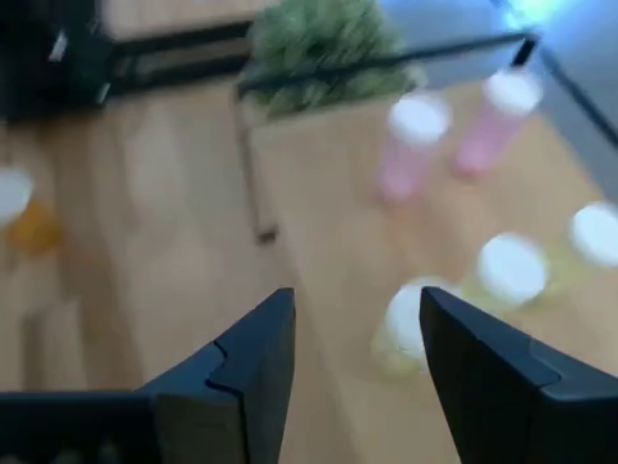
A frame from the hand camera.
Before I pick it up, is the pink bottle near (417, 115) wider than 1 centimetre?
=> Yep.
What's the overall length of the pink bottle near (417, 115)? No need to be exact. Spell it out.
=> Six centimetres.
